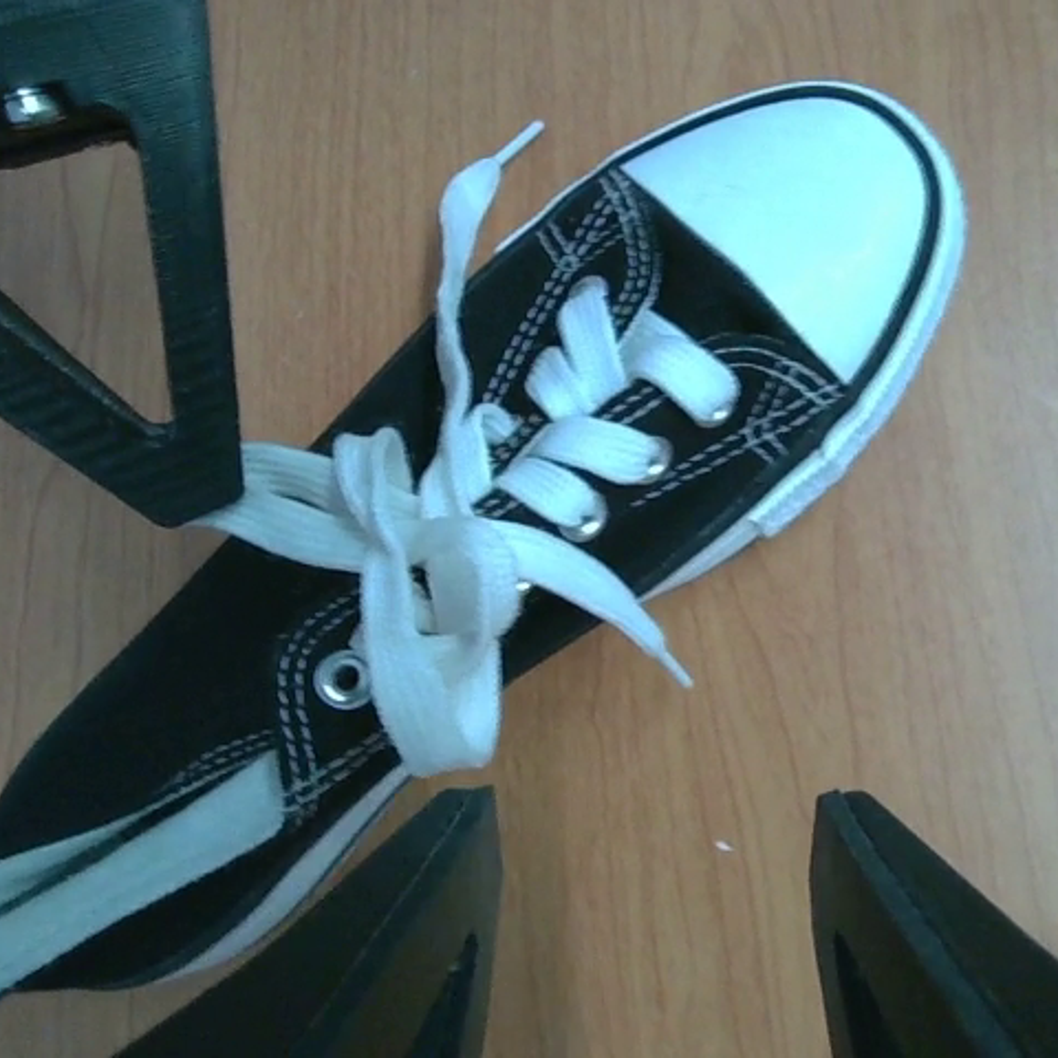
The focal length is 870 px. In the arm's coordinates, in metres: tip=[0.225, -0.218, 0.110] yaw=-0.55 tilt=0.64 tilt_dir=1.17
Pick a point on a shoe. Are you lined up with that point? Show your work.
Shoe: pixel (671, 362)
Going straight down, the gripper lands at: (705, 776)
Error right in the picture ~ -0.003 m
Error up in the picture ~ 0.077 m
Picture right, in the arm's axes = (cos(yaw), sin(yaw)) = (cos(-0.55), sin(-0.55)) = (0.853, -0.523)
Picture up, in the arm's axes = (-sin(yaw), cos(yaw)) = (0.523, 0.853)
Move = error right * picture right + error up * picture up = -0.003 * (0.853, -0.523) + 0.077 * (0.523, 0.853) = (0.038, 0.067) m
New position = tip + move = (0.225, -0.218) + (0.038, 0.067) = (0.263, -0.151) m
Length of the move = sqrt(0.038**2 + 0.067**2) = 0.077 m
Lined up (within 0.02 m)? 0.077 >= 0.02, so no
